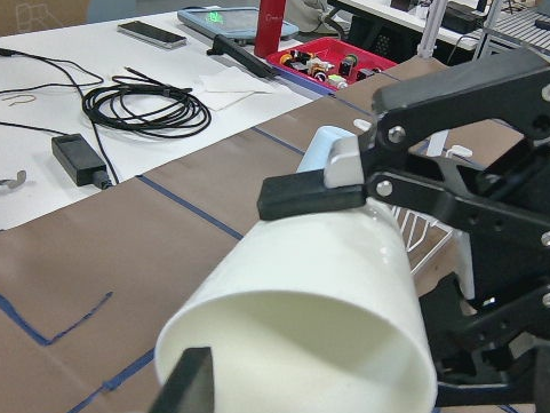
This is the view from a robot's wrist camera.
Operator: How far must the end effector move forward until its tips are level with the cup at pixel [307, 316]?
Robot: Along where the gripper points, the separation between its tips and the cup at pixel [307, 316] is 1.4 inches.
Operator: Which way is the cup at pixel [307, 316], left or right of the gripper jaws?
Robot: The cup at pixel [307, 316] lies to the gripper's left.
